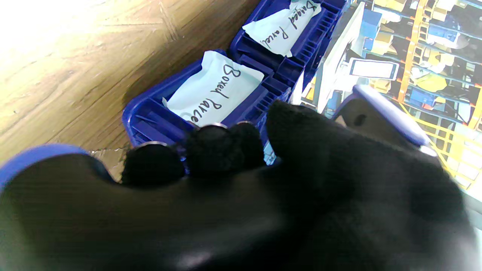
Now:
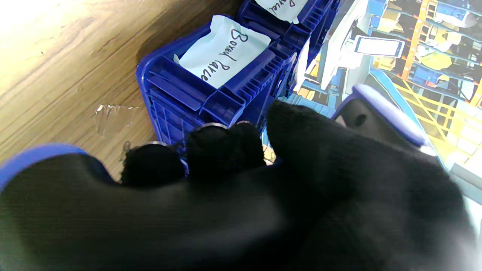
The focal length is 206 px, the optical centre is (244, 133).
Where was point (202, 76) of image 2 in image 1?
[192, 118]
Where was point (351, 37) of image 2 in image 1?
[346, 60]
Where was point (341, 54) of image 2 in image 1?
[336, 77]
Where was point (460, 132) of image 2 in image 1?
[460, 156]
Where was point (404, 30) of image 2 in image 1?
[398, 52]
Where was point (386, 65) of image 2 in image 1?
[382, 88]
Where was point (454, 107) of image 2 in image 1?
[452, 131]
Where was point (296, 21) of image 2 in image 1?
[289, 54]
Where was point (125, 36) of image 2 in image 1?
[109, 82]
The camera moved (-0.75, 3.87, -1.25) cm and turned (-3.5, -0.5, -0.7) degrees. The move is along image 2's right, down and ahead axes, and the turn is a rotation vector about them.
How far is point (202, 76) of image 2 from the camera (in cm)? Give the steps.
Same point in image 1: (192, 118)
Lens distortion: small
Without the rotation = (192, 118) rotated by (3.5, 0.5, 0.7) degrees = (194, 105)
Shift in y = 105 − 76 = 29 px
Pixels from centre = 105 − 133 = -28 px
Depth = (focal length × move down − pixels from centre × move ahead) ÷ shift = (206 × 3.87 − (-28) × (-1.25)) ÷ 29 = (797.22 − 35) ÷ 29 = 762.22 ÷ 29 = 26.3 cm
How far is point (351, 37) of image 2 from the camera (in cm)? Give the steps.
Same point in image 1: (346, 60)
Lens distortion: small
Without the rotation = (346, 60) rotated by (3.5, 0.5, 0.7) degrees = (352, 46)
Shift in y = 46 − 37 = 9 px, too small to triangulate
Depth by eye ≈ 72.3 cm
